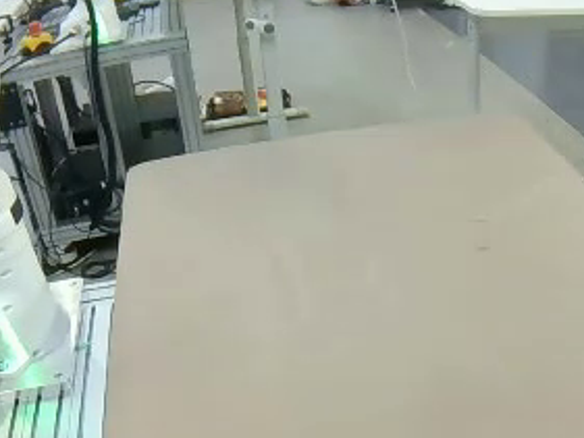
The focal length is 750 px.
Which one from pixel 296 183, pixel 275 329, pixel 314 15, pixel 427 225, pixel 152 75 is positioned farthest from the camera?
pixel 314 15

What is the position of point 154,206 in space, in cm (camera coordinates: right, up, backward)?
(-18.3, 1.9, -98.6)

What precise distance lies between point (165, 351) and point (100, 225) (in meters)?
2.10

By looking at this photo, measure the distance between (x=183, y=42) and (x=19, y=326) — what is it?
5.172 feet

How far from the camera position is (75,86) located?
273.3 cm

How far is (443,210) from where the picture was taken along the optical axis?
35.22 inches

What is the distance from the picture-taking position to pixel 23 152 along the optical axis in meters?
2.43

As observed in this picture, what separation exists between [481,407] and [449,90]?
134.83 inches

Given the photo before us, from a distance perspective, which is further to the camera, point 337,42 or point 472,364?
point 337,42

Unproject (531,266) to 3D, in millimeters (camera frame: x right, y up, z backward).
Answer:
(257, -47, -773)

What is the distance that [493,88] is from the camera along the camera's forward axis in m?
3.73

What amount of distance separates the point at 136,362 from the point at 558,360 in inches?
15.78

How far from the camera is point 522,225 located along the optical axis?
2.771 ft

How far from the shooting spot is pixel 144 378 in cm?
67.9

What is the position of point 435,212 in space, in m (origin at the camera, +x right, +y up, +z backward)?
(0.173, 0.010, -0.891)

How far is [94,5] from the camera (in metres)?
2.21

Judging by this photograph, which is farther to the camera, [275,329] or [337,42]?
[337,42]

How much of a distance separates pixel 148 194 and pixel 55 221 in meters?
1.81

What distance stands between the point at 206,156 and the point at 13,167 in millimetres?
1614

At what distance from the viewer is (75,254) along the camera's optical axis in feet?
8.73

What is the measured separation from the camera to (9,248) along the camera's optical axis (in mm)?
876

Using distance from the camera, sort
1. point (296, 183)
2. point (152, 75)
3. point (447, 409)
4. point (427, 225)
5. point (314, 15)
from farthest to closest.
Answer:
point (314, 15) > point (152, 75) > point (296, 183) > point (427, 225) > point (447, 409)
